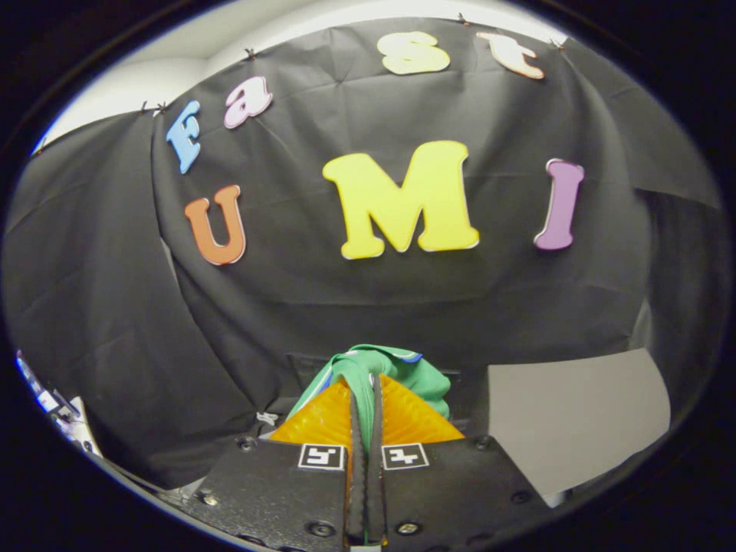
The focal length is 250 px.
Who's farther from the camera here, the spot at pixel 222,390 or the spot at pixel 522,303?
The spot at pixel 222,390.
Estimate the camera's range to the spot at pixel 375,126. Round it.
53cm.
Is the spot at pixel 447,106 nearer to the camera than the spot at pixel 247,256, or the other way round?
The spot at pixel 447,106.
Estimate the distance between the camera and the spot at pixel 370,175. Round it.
58cm.
